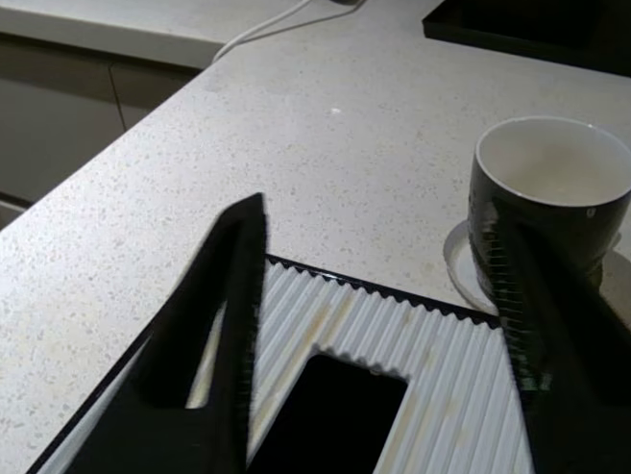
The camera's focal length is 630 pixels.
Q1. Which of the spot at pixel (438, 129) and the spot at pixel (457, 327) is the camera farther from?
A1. The spot at pixel (438, 129)

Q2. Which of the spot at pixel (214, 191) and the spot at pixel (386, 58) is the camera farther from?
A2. The spot at pixel (386, 58)

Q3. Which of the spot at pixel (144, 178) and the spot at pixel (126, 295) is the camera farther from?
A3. The spot at pixel (144, 178)

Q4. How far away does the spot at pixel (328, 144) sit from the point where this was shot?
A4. 55.2 cm

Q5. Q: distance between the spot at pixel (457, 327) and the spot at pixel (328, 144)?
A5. 37.6 cm

